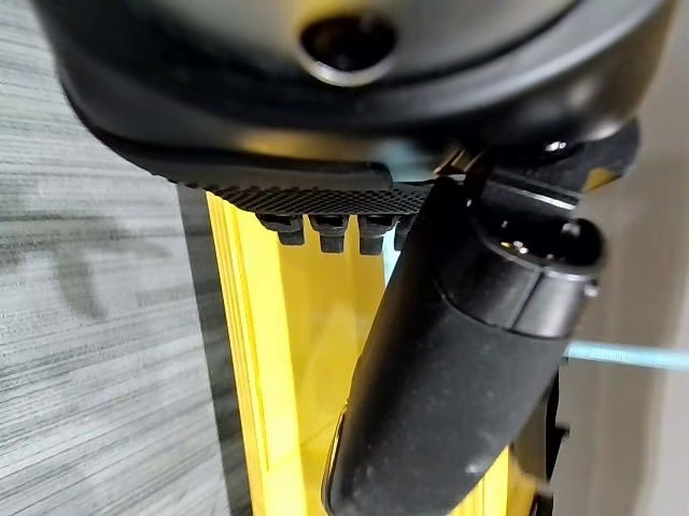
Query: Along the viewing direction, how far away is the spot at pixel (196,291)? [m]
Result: Roughly 0.667 m.
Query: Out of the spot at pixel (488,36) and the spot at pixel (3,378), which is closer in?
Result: The spot at pixel (488,36).
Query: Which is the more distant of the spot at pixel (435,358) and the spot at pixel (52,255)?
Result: The spot at pixel (52,255) is further.
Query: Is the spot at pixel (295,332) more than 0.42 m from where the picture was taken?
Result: yes
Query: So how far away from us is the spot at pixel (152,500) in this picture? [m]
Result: The depth is 0.603 m.
